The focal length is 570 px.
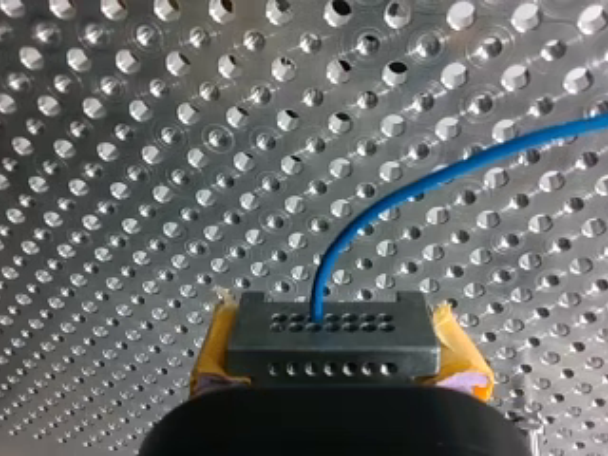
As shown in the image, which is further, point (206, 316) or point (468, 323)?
point (206, 316)

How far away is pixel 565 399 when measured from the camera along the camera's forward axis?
0.942 feet

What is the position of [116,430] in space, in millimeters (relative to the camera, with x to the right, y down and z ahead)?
(-129, 140, 397)

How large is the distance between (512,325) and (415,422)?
0.208m

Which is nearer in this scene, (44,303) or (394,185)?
(394,185)

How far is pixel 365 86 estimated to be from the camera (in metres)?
0.206

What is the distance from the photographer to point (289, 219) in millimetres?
250

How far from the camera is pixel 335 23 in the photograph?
0.638 ft

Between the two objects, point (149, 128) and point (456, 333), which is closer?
point (456, 333)

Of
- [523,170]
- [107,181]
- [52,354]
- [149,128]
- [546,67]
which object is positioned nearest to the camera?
[546,67]

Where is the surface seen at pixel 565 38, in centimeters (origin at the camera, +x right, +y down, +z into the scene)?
(8.3, -6.0, 18.2)

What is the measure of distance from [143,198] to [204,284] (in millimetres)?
54

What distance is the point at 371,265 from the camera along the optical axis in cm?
25.9

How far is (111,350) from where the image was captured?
34.2cm

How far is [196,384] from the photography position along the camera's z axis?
0.113 meters

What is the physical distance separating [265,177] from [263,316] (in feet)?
0.409

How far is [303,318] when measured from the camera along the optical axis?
121mm

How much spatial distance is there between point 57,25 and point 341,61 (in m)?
0.105

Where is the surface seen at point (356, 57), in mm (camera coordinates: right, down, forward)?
(18, -59, 200)

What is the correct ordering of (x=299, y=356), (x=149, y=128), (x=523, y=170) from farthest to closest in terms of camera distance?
(x=149, y=128)
(x=523, y=170)
(x=299, y=356)

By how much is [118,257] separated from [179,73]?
0.361ft

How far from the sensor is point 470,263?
0.804 ft

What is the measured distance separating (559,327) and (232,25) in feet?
0.630
